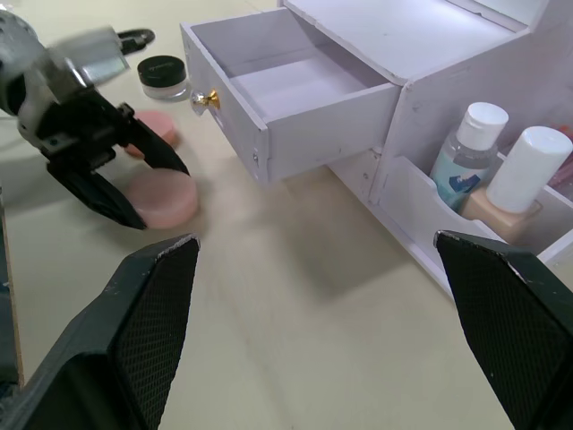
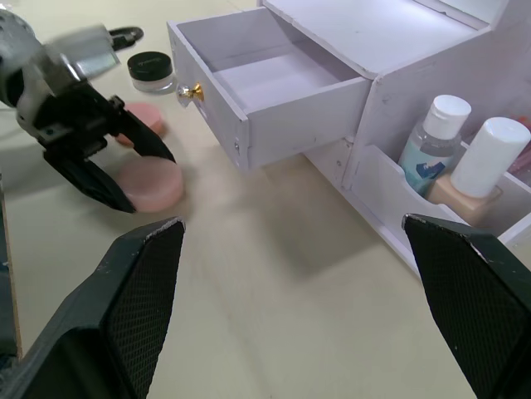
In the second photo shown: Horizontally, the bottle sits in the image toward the right.
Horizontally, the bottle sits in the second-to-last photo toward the right.
